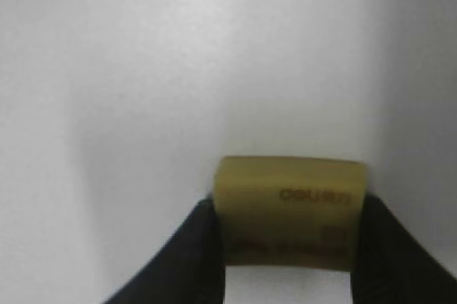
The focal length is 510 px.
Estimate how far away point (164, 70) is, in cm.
10.3
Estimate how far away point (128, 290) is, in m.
0.08
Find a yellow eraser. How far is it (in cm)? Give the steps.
Pixel: (289, 188)
Edges: (214, 208), (360, 216)
Span in the image = √((360 − 214)² + (216 − 208)²) = 146 px
Actual span ≈ 3.0 cm
Depth = focal length × actual span / span in the image = 510 × 3.0 / 146 = 10.5 cm
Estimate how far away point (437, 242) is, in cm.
11.7
